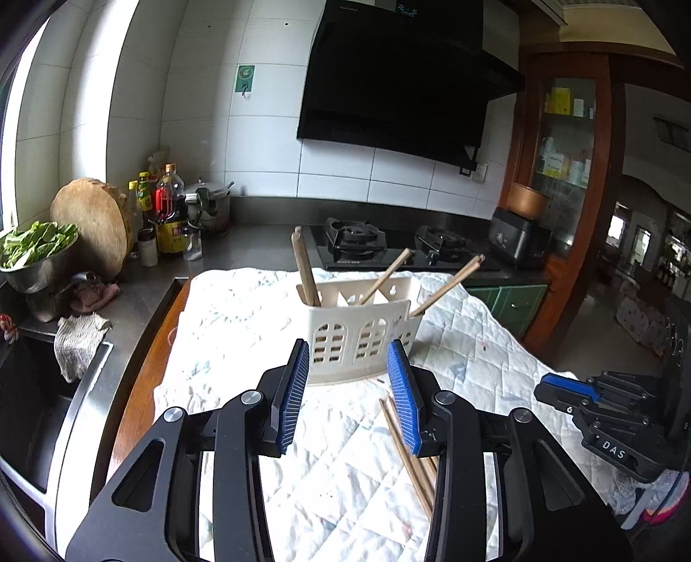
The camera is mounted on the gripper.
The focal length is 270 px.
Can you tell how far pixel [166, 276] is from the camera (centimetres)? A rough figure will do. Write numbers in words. sixty-two centimetres
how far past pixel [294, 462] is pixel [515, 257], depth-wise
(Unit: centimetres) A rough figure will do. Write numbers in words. eighty-one centimetres
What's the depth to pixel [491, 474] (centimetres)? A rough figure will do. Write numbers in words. twenty-five centimetres
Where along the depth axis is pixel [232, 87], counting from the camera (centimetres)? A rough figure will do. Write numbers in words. eighty-three centimetres
